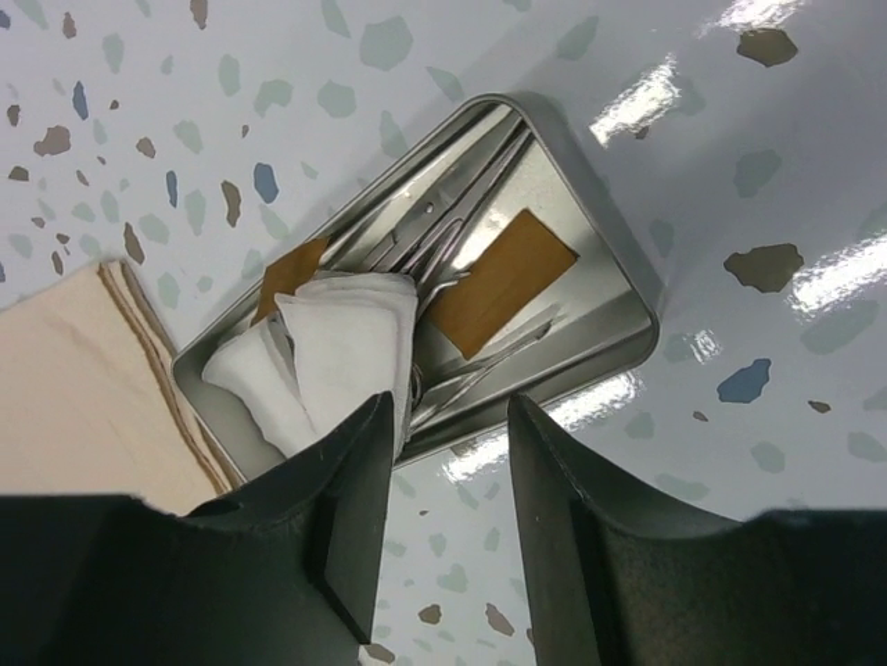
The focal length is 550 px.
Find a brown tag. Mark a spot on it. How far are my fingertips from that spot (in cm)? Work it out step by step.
Where the fingertips would meet: pixel (449, 407), depth ≈ 14.9 cm
Brown tag: pixel (528, 257), depth ≈ 18.4 cm
Ahead = object depth - fingertip depth = 18.4 - 14.9 = 3.5 cm
Right of the fingertips ≈ 2.6 cm
Down from the fingertips ≈ -4.6 cm
Straight-line distance = √(ahead² + right² + down²) = √(3.5² + 2.6² + (-4.6)²) = 6.3 cm
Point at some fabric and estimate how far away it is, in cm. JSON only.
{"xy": [97, 419], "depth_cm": 33.5}
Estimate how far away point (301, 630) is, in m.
0.067
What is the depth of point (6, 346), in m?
0.345
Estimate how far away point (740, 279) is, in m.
0.161
